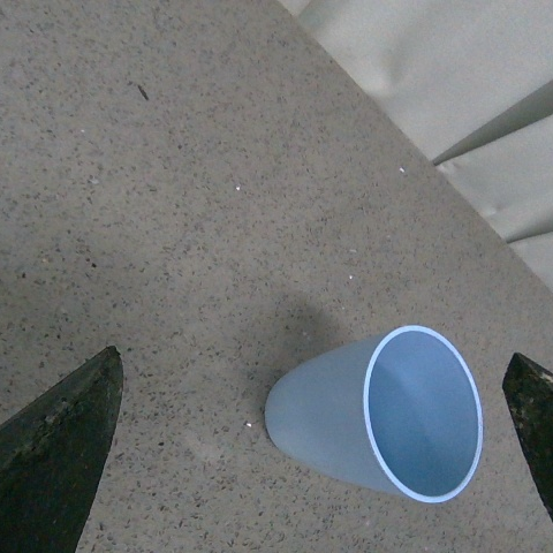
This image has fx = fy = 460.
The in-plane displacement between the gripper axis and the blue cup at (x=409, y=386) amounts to 7.0 cm to the right and 10.9 cm down.
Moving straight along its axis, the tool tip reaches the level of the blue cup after 11.7 cm.
